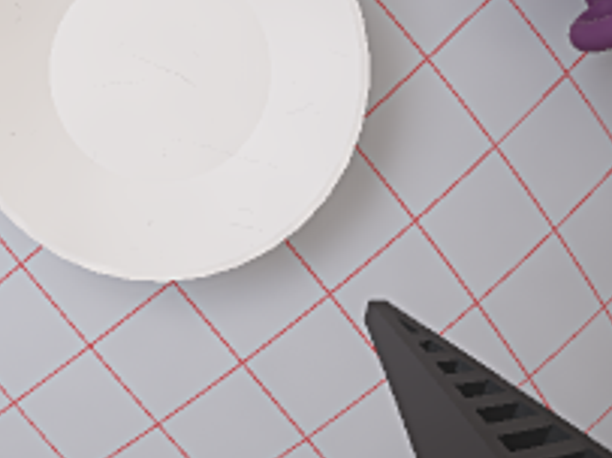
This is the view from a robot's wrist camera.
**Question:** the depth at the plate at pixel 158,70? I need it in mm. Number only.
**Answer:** 249

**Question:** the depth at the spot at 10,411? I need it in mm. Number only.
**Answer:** 267

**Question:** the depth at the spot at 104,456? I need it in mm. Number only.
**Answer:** 274

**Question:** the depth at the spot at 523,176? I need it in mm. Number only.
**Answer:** 273

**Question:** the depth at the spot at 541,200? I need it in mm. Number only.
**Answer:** 275

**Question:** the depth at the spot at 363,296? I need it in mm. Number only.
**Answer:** 273

